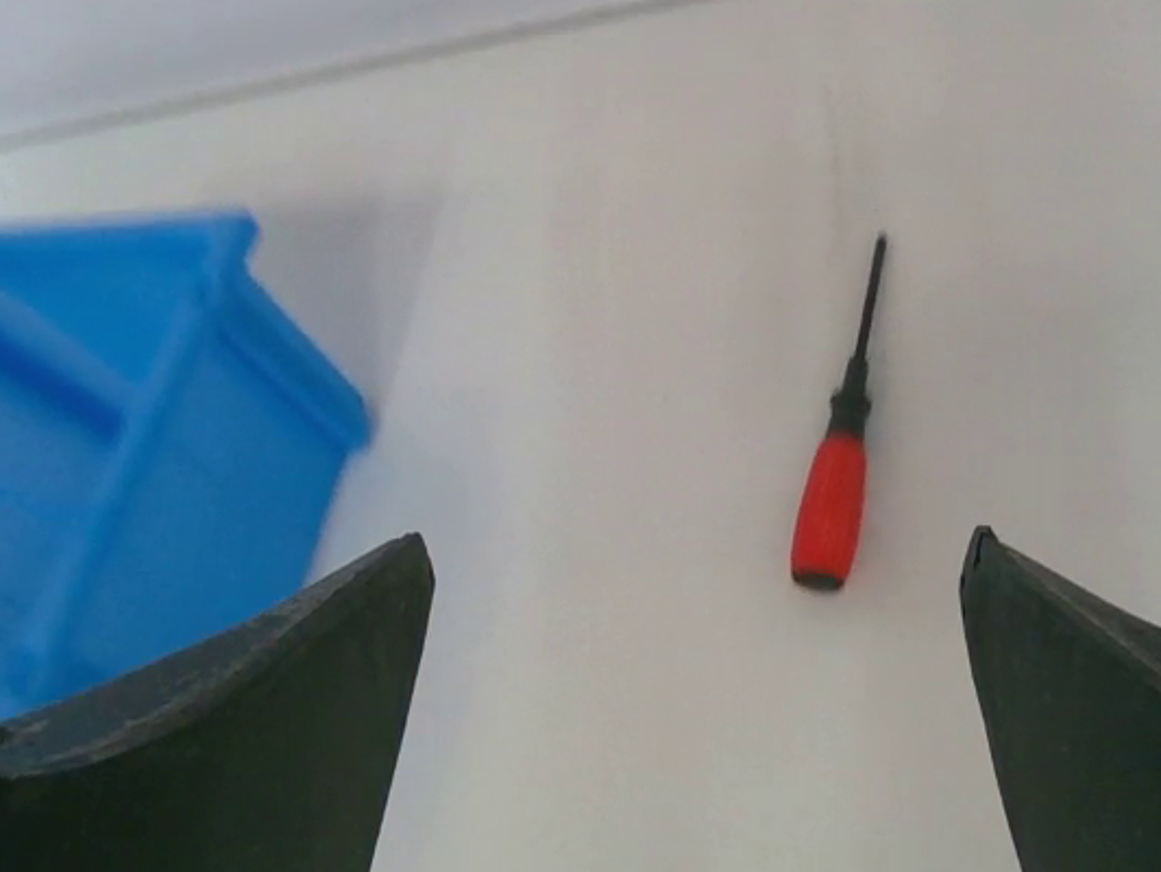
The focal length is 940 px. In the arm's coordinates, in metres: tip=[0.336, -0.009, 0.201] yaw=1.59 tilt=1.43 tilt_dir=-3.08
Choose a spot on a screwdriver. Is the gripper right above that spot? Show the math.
Screwdriver: at (828, 509)
Going straight down, the gripper lands at: (831, 791)
Error right in the image ≈ 0.008 m
Error up in the image ≈ 0.092 m
Image right, in the arm's axes = (cos(yaw), sin(yaw)) = (cos(1.59), sin(1.59)) = (-0.019, 1.000)
Image up, in the arm's axes = (-sin(yaw), cos(yaw)) = (-1.000, -0.019)
Move = error right × image right + error up × image up = 0.008 × (-0.019, 1.000) + 0.092 × (-1.000, -0.019) = (-0.092, 0.006) m
New position = tip + move = (0.336, -0.009) + (-0.092, 0.006) = (0.244, -0.003) m
Distance to move = √((-0.092)² + 0.006²) = 0.092 m
Lined up (within 0.02 m)? 0.092 ≥ 0.02, so no
